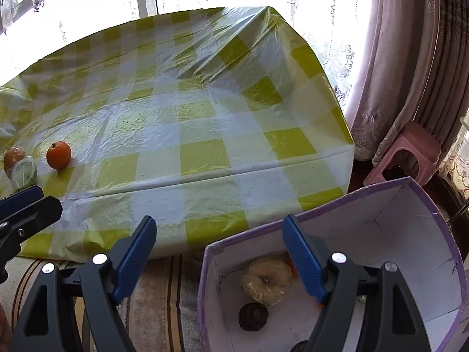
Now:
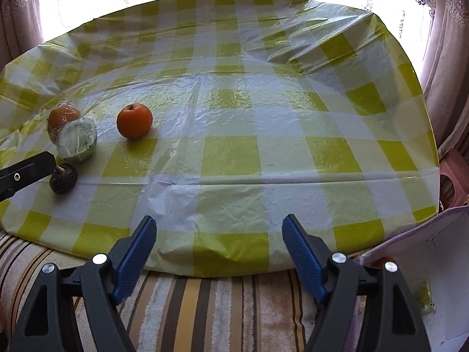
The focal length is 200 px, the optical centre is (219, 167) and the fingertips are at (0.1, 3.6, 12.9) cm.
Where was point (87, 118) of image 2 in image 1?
[29, 157]
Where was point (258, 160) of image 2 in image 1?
[134, 173]
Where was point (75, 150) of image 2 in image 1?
[22, 182]
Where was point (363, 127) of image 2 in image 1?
[252, 123]
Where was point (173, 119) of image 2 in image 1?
[86, 149]
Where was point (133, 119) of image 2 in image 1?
[56, 154]
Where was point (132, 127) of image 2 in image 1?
[55, 161]
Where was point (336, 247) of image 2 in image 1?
[187, 238]
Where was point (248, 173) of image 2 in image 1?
[125, 184]
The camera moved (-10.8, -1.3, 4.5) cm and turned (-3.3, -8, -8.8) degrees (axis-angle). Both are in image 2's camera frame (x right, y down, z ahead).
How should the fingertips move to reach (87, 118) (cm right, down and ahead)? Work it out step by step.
In image 1: (29, 157)
Lens distortion: too large to triangulate
Estimated depth ≈ 21.1 cm
Right of the camera ≈ -17.1 cm
Down from the camera ≈ -6.3 cm
Offset = (right, down, depth) - fingertips = (-17.1, -6.3, 21.1) - (0.1, 3.6, 12.9) = (-17.2, -9.9, 8.2) cm
Between the fingers? no
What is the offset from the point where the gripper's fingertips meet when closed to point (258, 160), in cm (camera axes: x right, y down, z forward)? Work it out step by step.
In image 1: (134, 173)
Lens distortion: too large to triangulate
Estimated depth ≈ 19.3 cm
Right of the camera = (x - centre x) * depth / focal length = (258 - 219) * 19.3 / 200 = 3.8 cm
Down from the camera = (y - centre y) * depth / focal length = (160 - 167) * 19.3 / 200 = -0.7 cm
Offset = (right, down, depth) - fingertips = (3.8, -0.7, 19.3) - (0.1, 3.6, 12.9) = (3.7, -4.3, 6.4) cm
Between the fingers? no
